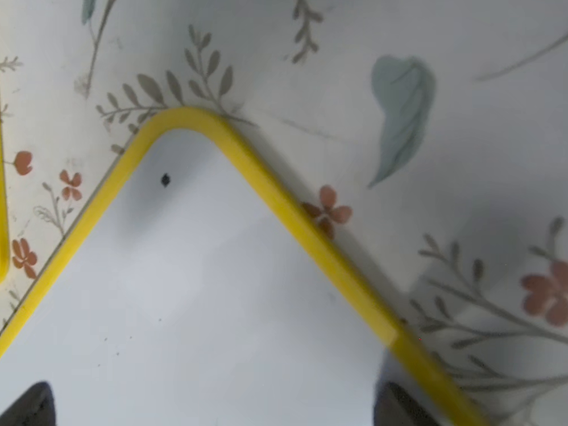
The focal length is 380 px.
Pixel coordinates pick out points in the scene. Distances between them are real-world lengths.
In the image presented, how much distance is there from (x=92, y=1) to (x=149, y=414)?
13.6cm

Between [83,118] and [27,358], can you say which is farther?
[27,358]

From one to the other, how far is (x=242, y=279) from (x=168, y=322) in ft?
0.11

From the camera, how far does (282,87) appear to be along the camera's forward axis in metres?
0.10

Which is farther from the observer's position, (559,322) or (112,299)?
(112,299)

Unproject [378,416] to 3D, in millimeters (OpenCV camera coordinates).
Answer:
(21, 44, 97)

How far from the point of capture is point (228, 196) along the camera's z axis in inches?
4.27

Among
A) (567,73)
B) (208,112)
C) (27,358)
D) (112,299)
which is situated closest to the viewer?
(567,73)

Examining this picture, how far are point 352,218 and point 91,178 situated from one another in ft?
0.29

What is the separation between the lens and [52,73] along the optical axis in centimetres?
11.9

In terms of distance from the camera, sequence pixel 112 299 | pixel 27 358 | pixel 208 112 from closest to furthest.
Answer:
1. pixel 208 112
2. pixel 112 299
3. pixel 27 358

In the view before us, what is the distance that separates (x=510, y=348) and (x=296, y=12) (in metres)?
0.09

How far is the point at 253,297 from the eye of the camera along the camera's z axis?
0.12m

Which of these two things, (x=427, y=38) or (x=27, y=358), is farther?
(x=27, y=358)

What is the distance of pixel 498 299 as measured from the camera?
9.5 cm

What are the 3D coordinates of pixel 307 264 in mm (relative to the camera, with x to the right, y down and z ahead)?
(5, 13, 107)

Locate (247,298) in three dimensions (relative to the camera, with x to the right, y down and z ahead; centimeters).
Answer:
(-1.2, 2.3, 11.5)

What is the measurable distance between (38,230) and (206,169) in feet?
0.27

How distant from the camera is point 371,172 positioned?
0.316ft

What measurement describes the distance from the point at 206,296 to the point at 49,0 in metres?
0.10

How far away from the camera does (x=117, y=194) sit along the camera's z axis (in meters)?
0.12

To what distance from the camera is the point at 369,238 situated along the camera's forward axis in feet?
0.33

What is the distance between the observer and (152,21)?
0.340ft
